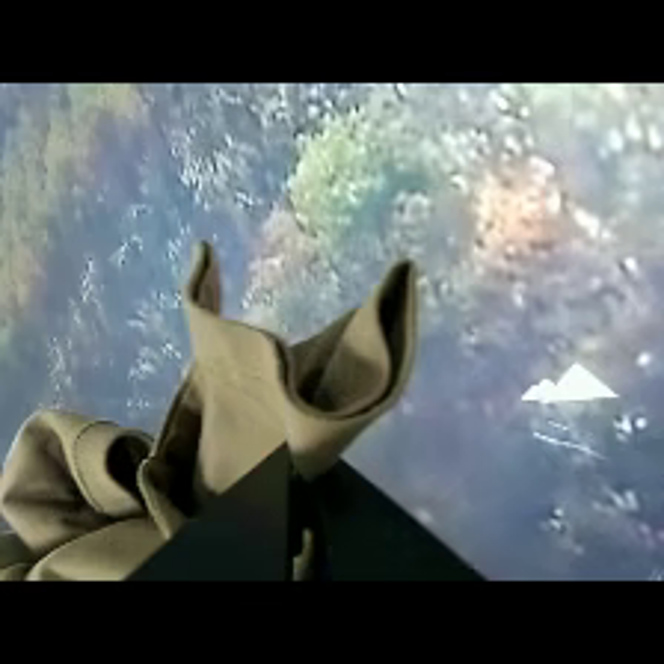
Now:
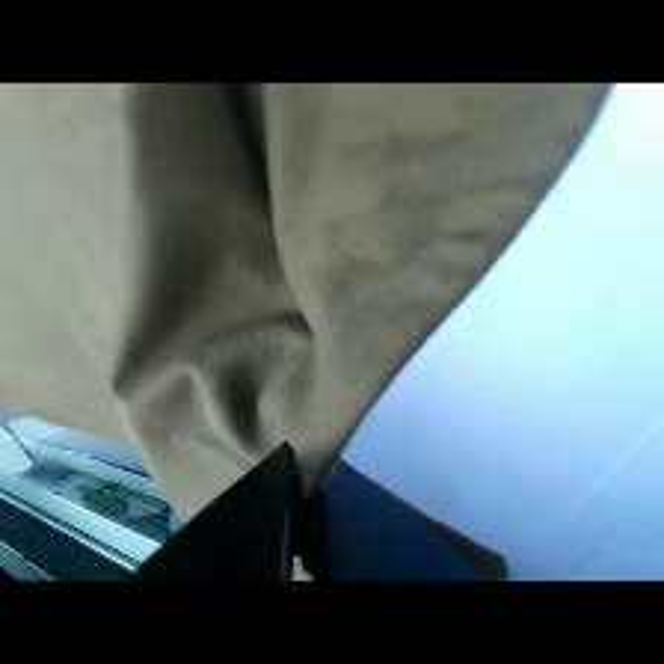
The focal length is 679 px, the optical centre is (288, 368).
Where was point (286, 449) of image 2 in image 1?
on the gripper
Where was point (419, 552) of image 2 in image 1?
on the gripper
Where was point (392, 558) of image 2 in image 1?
on the gripper
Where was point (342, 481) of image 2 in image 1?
on the gripper
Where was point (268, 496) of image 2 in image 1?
on the gripper
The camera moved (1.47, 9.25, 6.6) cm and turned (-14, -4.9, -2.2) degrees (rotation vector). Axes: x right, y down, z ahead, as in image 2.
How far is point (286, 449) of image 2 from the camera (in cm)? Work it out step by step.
Same point in image 1: it moves with the camera, so can't triangulate
Depth ~ 15.6 cm
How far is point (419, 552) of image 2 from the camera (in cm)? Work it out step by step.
Same point in image 1: it moves with the camera, so can't triangulate
Depth ~ 10.7 cm
